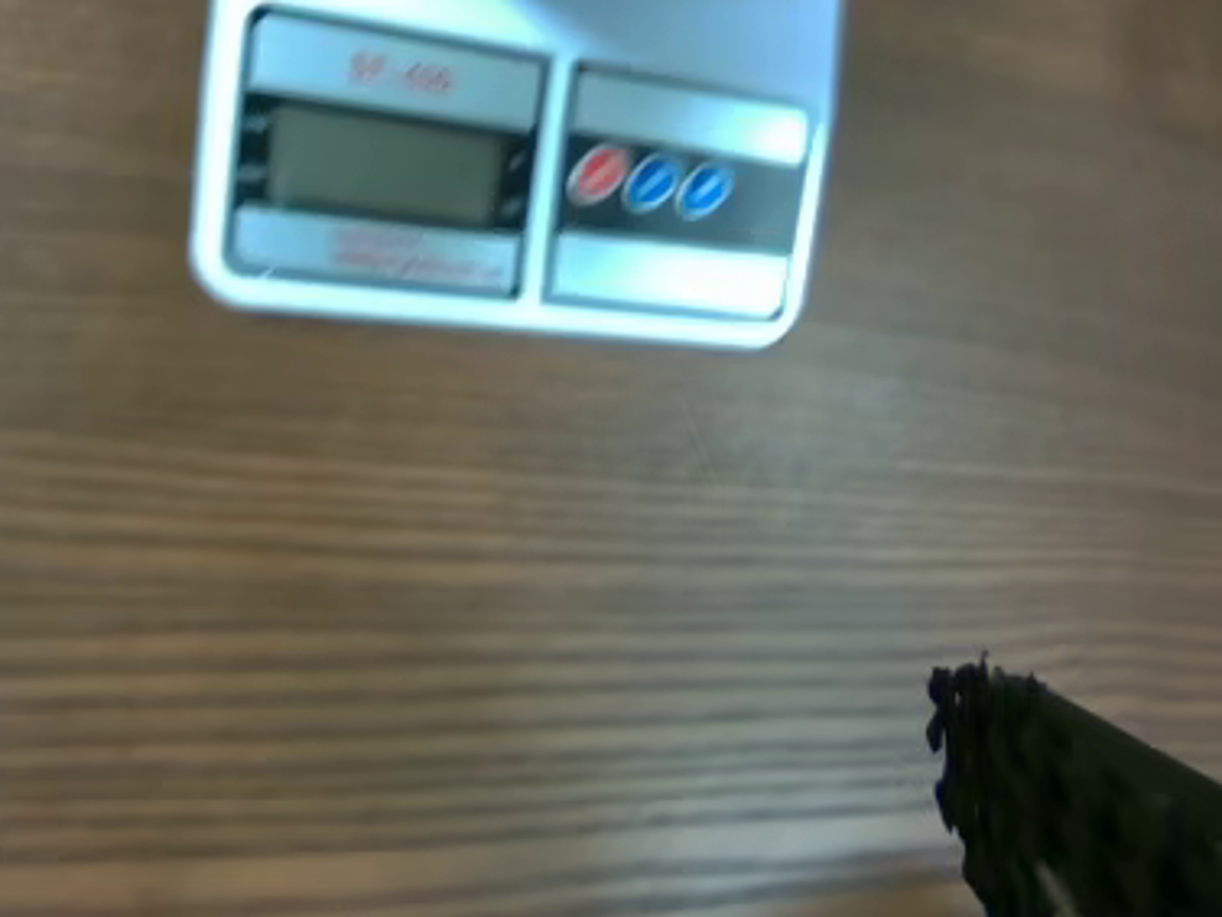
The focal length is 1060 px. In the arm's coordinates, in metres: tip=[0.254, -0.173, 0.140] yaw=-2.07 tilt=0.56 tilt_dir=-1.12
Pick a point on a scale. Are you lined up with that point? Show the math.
Scale: at (524, 183)
Going straight down, the gripper lands at: (237, 485)
Gap right in the picture: about 0.061 m
Gap up in the picture: about 0.070 m
Picture right, in the arm's axes = (cos(yaw), sin(yaw)) = (cos(-2.07), sin(-2.07)) = (-0.479, -0.878)
Picture up, in the arm's axes = (-sin(yaw), cos(yaw)) = (0.878, -0.479)
Move = gap right * picture right + gap up * picture up = 0.061 * (-0.479, -0.878) + 0.070 * (0.878, -0.479) = (0.032, -0.087) m
Goal = tip + move = (0.254, -0.173) + (0.032, -0.087) = (0.286, -0.260) m
Distance to move = sqrt(0.032^2 + (-0.087)^2) = 0.093 m
Lined up (within 0.02 m)? 0.093 >= 0.02, so no
